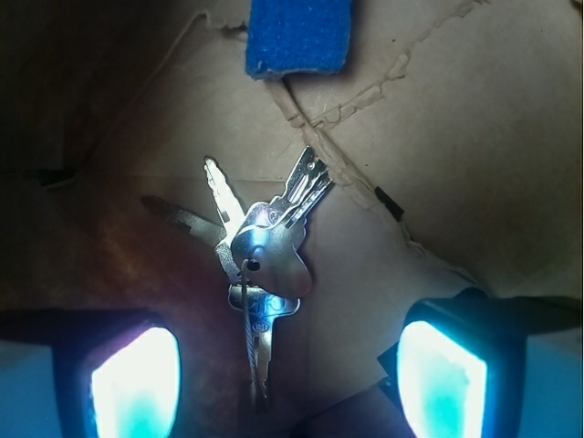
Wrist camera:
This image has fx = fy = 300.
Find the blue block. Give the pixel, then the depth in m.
(300, 37), 0.084 m
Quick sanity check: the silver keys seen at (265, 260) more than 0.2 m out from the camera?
no
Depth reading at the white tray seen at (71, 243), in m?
not in view
